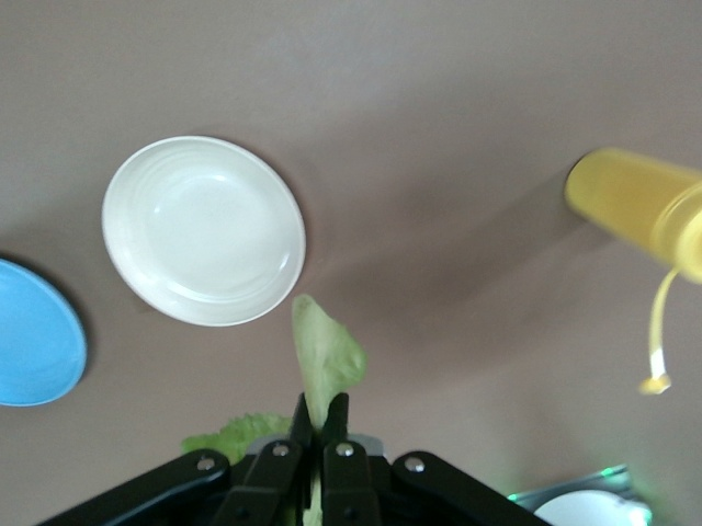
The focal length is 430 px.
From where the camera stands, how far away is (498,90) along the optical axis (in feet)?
1.25

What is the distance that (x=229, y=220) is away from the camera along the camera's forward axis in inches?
16.95

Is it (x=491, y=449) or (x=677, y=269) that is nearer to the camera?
(x=677, y=269)

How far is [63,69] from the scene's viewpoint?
1.246ft

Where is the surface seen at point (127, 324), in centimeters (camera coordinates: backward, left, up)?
(-48.7, 26.1, -6.9)

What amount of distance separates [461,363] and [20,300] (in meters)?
0.51

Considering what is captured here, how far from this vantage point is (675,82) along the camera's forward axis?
0.38 metres

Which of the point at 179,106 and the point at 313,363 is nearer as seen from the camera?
the point at 313,363

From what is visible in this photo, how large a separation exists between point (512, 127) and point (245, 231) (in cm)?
28.0

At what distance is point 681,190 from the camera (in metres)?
0.28

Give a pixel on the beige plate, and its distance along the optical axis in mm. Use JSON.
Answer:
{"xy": [203, 230], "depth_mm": 435}

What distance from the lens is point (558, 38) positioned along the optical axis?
0.37 metres

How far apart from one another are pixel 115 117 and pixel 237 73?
0.12 meters

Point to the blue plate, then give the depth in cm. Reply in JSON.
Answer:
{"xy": [33, 334], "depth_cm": 48.5}

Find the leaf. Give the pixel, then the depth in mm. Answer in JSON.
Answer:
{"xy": [326, 357], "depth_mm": 155}

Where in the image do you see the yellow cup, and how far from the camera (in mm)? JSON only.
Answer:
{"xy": [636, 209], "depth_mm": 310}

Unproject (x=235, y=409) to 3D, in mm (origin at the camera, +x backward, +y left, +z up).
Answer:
(-536, 150, -183)

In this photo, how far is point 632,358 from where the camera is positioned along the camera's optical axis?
0.50m

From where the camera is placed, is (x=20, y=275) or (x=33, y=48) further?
(x=20, y=275)

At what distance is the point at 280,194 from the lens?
40.7 centimetres

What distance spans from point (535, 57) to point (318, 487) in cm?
38.9
